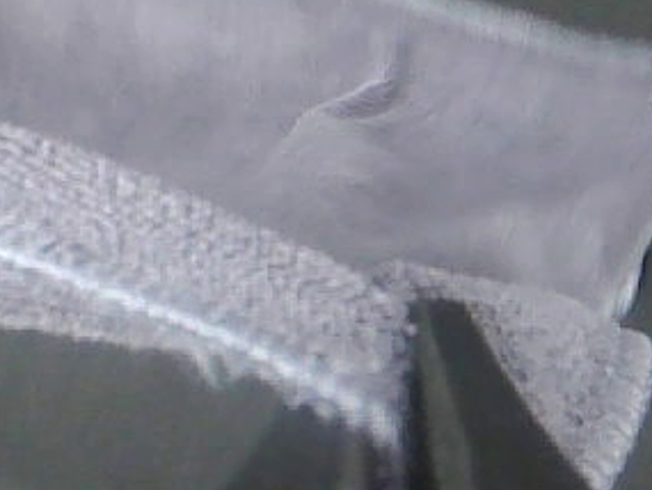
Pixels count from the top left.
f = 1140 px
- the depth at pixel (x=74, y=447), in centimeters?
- about 43.0 centimeters
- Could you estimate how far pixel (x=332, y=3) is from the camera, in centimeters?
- about 42.6 centimeters
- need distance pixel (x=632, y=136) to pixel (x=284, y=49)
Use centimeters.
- about 13.2 centimeters
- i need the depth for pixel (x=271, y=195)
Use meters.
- about 0.406 meters
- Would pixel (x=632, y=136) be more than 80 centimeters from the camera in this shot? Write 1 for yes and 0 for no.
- 0
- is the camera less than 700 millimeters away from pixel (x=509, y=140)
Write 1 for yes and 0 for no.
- 1
